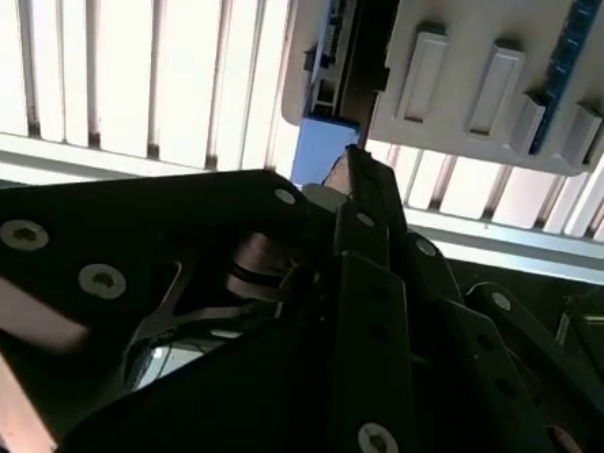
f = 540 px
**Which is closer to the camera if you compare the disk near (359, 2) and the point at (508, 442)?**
point at (508, 442)

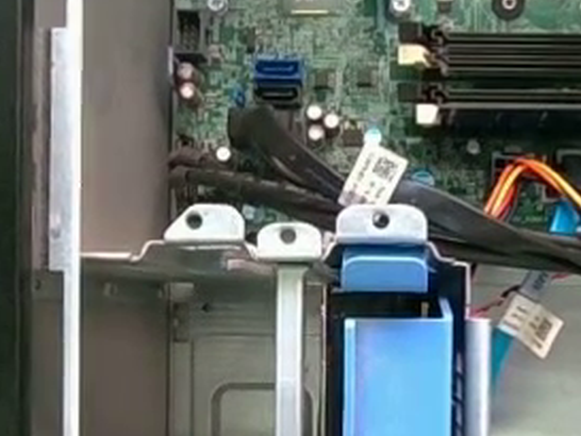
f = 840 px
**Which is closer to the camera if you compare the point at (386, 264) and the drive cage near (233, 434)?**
point at (386, 264)

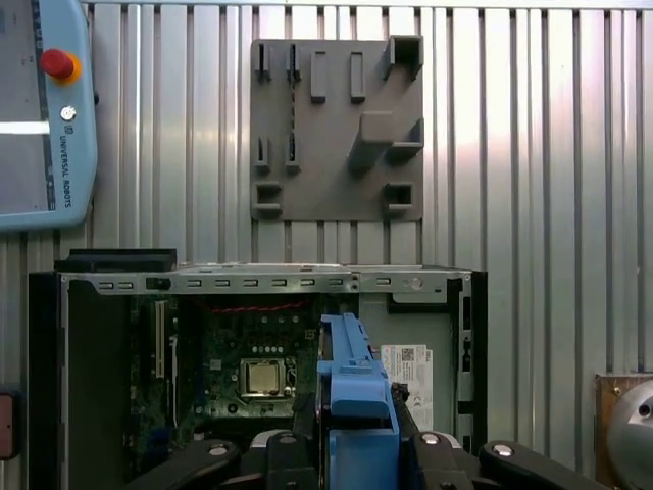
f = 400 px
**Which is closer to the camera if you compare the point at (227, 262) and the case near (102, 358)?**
case near (102, 358)

